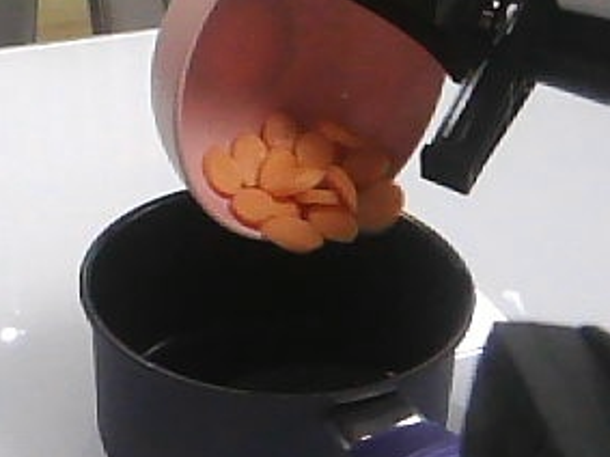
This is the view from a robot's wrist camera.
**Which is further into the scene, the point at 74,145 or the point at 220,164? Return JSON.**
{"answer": "point at 74,145"}

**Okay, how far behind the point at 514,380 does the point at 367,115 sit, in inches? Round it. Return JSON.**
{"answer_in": 14}

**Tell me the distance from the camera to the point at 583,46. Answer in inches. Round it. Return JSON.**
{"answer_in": 15}

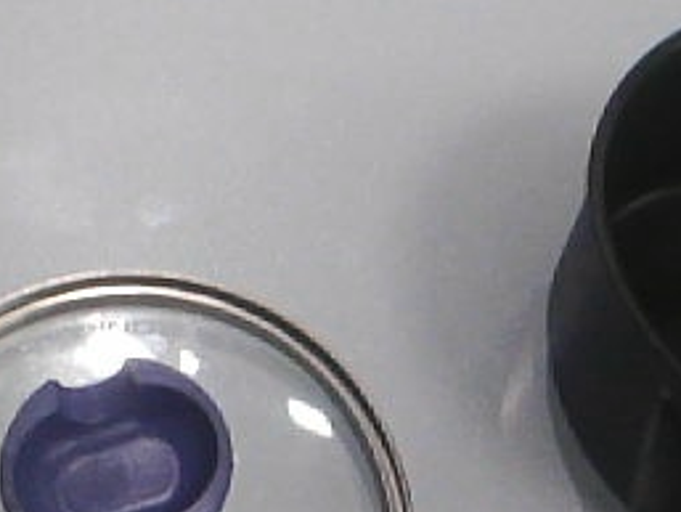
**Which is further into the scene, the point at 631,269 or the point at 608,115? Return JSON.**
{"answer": "point at 631,269"}

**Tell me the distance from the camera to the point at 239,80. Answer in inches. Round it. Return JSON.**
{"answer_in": 19}

